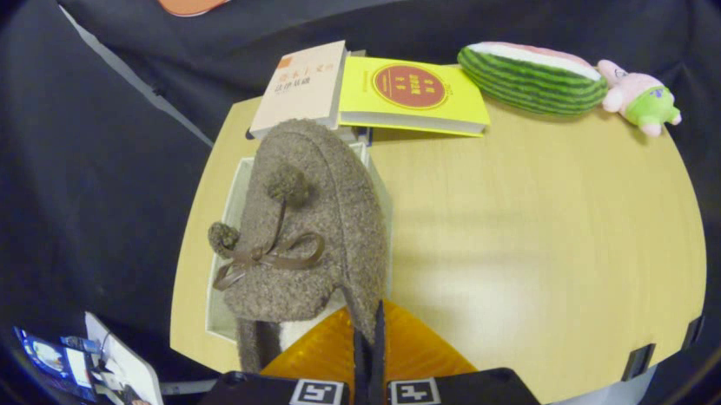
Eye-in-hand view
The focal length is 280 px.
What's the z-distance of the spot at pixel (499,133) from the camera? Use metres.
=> about 0.461 metres
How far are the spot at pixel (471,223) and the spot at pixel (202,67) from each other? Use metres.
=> about 0.847 metres
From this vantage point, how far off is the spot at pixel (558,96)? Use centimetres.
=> about 35.8 centimetres
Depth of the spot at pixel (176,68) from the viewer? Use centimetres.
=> about 62.8 centimetres
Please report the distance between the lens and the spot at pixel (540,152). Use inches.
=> about 16.6 inches
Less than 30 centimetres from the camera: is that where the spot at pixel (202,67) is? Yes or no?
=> no
